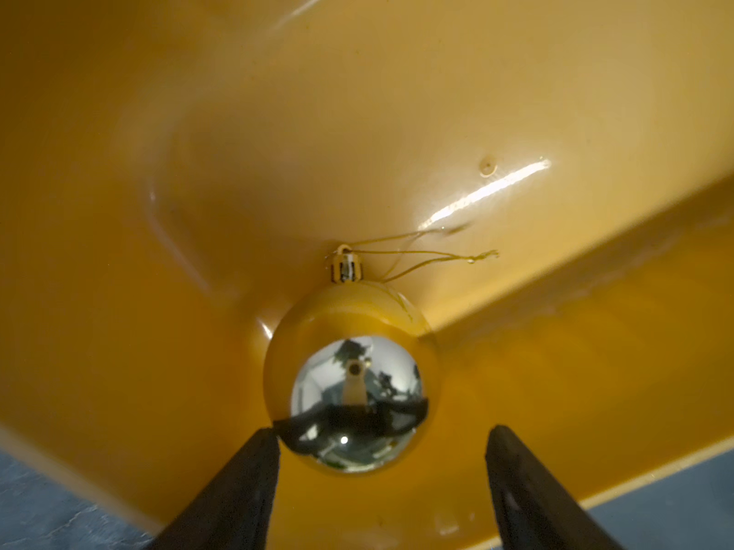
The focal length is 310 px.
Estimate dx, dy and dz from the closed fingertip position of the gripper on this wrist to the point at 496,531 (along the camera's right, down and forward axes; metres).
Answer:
(0.038, 0.026, 0.001)

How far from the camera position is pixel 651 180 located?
115 millimetres

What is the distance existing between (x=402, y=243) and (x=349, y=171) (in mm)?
32

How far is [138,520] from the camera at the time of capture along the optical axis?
9.1 cm

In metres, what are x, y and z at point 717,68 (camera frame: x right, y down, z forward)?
(0.118, -0.065, 0.099)

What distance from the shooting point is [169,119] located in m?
0.096

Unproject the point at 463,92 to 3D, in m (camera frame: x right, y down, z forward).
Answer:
(0.031, -0.055, 0.098)

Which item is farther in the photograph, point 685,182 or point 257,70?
point 685,182

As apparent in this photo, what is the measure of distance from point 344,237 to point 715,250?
0.474 feet

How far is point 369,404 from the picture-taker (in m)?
0.092

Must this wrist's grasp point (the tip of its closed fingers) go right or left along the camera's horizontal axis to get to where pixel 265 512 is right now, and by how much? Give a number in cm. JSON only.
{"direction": "left", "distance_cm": 3.2}

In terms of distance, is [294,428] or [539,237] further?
[539,237]

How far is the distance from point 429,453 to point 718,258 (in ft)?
0.434

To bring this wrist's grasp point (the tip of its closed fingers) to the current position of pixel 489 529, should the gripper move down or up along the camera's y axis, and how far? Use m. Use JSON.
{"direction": "down", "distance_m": 0.027}

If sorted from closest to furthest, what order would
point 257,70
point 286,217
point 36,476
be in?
point 257,70
point 286,217
point 36,476

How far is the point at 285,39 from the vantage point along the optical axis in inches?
3.48

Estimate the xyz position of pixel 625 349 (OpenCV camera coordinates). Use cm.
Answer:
(9.7, 2.6, 11.3)

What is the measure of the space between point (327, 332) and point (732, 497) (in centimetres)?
37.7

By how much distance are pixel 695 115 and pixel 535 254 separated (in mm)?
68

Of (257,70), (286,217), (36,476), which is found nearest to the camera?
(257,70)

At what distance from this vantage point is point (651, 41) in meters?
0.095

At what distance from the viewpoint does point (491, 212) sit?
11.6 cm

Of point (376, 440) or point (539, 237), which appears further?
point (539, 237)

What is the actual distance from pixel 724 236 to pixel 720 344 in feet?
0.149

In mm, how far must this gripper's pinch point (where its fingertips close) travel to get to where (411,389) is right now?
20

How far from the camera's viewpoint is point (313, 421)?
92 mm

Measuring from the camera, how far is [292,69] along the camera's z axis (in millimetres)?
92
